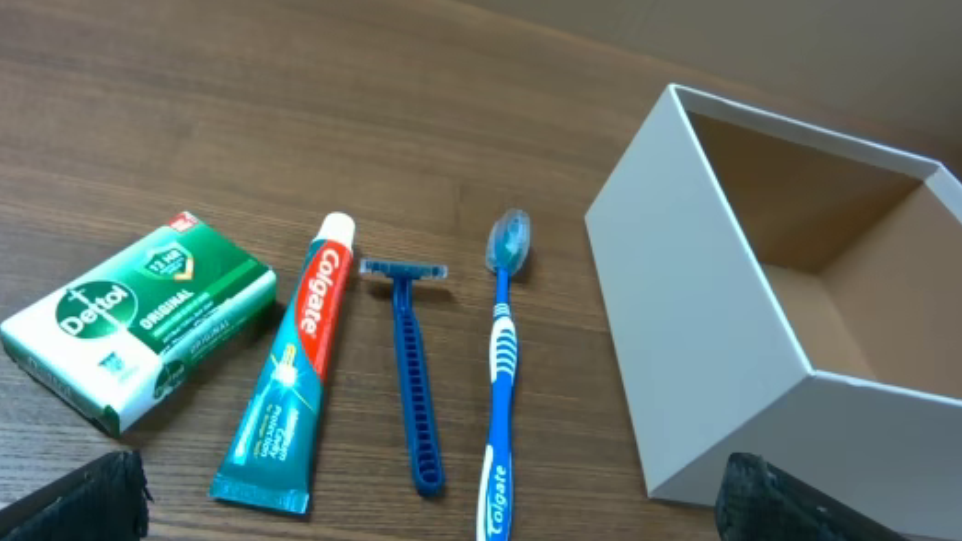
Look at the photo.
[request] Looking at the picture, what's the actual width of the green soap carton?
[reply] 53 mm
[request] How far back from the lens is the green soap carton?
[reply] 213 mm
